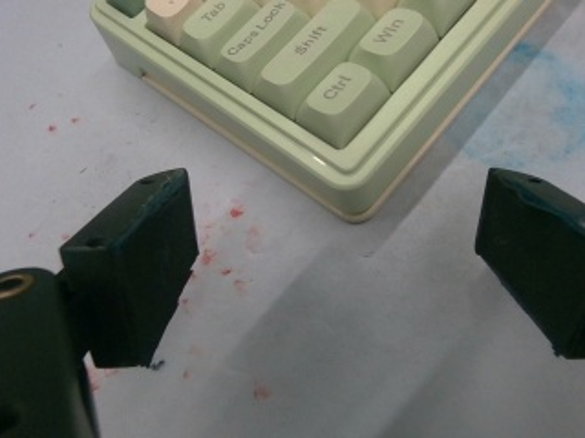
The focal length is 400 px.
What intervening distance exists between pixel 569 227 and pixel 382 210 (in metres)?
0.057

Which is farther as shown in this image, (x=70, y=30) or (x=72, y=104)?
(x=70, y=30)

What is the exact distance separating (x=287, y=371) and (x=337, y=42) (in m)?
0.096

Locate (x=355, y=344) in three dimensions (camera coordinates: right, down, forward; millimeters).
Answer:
(17, 35, 108)

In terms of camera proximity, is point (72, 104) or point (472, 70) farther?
point (72, 104)

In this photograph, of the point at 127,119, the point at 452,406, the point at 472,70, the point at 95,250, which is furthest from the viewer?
the point at 127,119

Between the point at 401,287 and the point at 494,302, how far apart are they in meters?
0.025

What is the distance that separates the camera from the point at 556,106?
117mm

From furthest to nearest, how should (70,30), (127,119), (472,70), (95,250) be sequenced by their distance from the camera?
(70,30) → (127,119) → (472,70) → (95,250)

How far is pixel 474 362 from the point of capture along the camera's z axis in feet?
0.320

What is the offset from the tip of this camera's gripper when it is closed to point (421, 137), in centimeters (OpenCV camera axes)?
(2.7, -2.0, 0.9)

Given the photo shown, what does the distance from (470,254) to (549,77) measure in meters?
0.066

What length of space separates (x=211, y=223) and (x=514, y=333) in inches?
3.86

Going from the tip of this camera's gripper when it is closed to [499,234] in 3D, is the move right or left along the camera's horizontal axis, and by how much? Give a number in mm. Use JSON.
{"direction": "right", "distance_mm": 37}

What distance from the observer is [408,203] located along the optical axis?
4.72 inches

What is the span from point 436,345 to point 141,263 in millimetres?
75

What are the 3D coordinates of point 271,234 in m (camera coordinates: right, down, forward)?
(-0.007, 0.005, 0.130)

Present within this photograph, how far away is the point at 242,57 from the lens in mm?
123

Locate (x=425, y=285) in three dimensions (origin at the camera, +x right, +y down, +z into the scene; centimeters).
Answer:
(3.7, 1.9, 10.9)

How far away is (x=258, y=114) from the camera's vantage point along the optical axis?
0.120m

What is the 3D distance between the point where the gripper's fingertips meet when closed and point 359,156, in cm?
1.4

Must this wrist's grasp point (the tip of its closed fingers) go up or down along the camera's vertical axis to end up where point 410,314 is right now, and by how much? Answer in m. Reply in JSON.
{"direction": "down", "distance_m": 0.031}

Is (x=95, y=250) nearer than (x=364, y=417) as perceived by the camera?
Yes

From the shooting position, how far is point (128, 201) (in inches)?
3.37

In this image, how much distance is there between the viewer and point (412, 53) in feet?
0.364

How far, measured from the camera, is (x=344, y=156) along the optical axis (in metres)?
0.108

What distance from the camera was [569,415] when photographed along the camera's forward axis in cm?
8.7
